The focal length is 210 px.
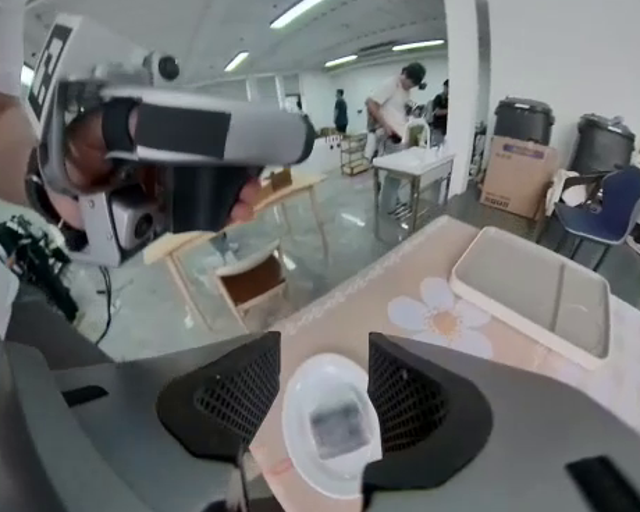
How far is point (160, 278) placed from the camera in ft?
5.977

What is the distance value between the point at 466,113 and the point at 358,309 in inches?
83.67

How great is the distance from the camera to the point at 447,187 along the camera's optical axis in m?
1.751

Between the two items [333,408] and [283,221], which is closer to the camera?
[333,408]

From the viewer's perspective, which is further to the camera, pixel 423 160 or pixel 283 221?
pixel 283 221

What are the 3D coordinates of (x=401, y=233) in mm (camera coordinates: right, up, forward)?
(842, 228, 2082)

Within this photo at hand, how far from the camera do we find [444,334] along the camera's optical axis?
0.929ft

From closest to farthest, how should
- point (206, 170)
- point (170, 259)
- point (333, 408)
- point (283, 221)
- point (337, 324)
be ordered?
1. point (206, 170)
2. point (333, 408)
3. point (337, 324)
4. point (170, 259)
5. point (283, 221)

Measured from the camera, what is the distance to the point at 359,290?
0.372m

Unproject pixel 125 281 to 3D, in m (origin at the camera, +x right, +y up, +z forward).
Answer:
(-2.091, -0.331, 1.809)

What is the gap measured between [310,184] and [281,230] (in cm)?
96.3

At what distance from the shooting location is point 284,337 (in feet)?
1.044

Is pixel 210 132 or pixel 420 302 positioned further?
pixel 420 302

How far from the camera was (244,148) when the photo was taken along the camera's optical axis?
0.281ft

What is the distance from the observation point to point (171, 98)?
7.0 cm

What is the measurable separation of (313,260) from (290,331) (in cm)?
155.6

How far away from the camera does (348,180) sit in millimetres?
3315

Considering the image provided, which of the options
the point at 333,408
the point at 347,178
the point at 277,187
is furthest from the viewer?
the point at 347,178

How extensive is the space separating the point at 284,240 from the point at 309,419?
200.2 centimetres

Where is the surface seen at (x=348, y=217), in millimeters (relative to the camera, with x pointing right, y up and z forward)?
(334, 444, 2403)

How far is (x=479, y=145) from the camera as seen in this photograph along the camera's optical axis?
2797mm

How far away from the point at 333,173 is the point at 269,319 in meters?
2.993

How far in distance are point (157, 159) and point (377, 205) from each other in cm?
236.1
